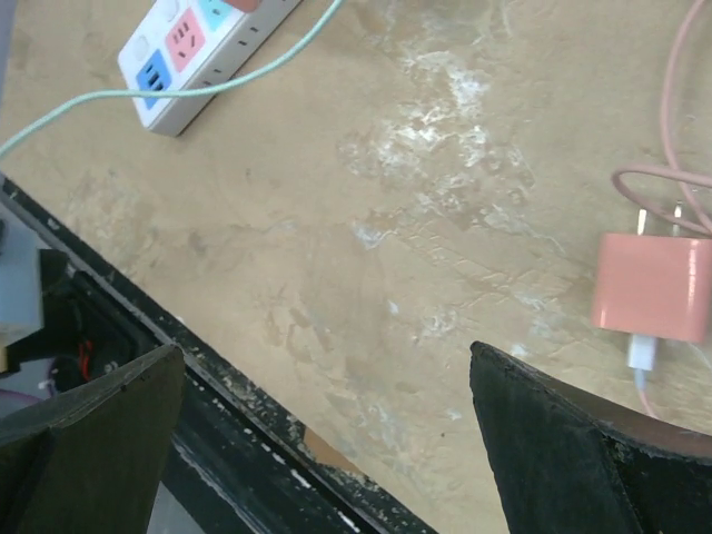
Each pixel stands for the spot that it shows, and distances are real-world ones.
Tell me the distance between the spot at pixel (270, 152) and the spot at pixel (498, 463). Reply in plain English.
They're about 0.28 m apart.

Give me the depth of the spot at pixel (353, 157). Reply in plain English.
Around 0.31 m.

Guess how far the spot at pixel (60, 267) is from the lens. Reply in plain English.
0.21 m from the camera.

Tell me the distance between the spot at pixel (353, 157) and the spot at pixel (406, 86). Reply in plain English.
Around 0.05 m.

Between the spot at pixel (498, 463) and the spot at pixel (486, 506), which is nearer the lens? Reply in plain English.
The spot at pixel (498, 463) is in front.

Length of the straight line joining the spot at pixel (60, 267) and the spot at pixel (486, 506)? Reply in plain English.
roughly 0.26 m

I'm trying to tell which is farther from the camera, the spot at pixel (270, 152) or the spot at pixel (391, 31). Reply in plain English.
It would be the spot at pixel (270, 152).

